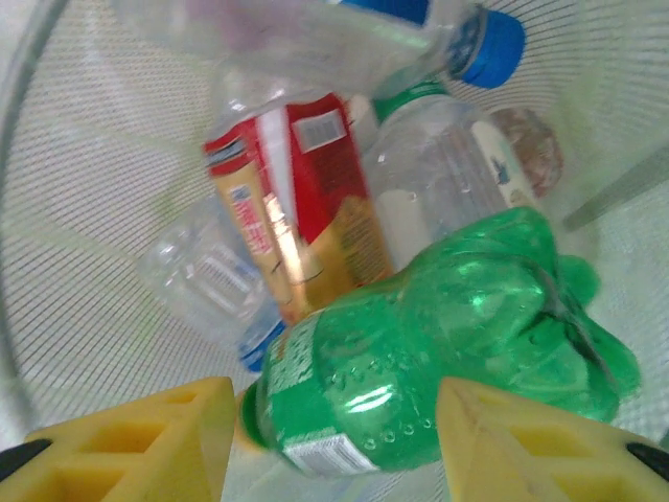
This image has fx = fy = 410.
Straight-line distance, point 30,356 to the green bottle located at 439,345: 0.165 metres.
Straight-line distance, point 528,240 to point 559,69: 0.102 metres.
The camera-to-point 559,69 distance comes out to 0.169 metres.
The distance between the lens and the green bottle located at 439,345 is 0.100 metres.
